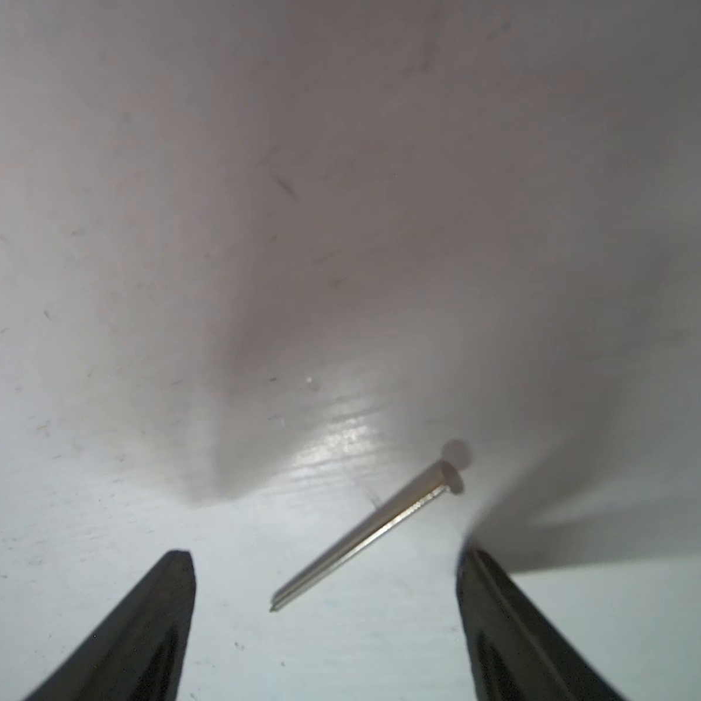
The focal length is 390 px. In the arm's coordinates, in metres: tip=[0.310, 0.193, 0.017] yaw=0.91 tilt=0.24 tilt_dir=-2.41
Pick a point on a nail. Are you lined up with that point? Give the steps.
Nail: at (437, 480)
Spot straight below the gripper: (334, 539)
Gap right in the image ≈ 0.024 m
Gap up in the image ≈ 0.023 m
Image right, in the arm's axes = (cos(yaw), sin(yaw)) = (cos(0.91), sin(0.91)) = (0.614, 0.790)
Image up, in the arm's axes = (-sin(yaw), cos(yaw)) = (-0.790, 0.614)
Move = gap right · image right + gap up · image up = 0.024 · (0.614, 0.790) + 0.023 · (-0.790, 0.614) = (-0.003, 0.033) m
Goal = tip + move = (0.310, 0.193) + (-0.003, 0.033) = (0.307, 0.226) m
Distance to move = √((-0.003)² + 0.033²) = 0.033 m
Lined up (within 0.02 m)? 0.033 ≥ 0.02, so no
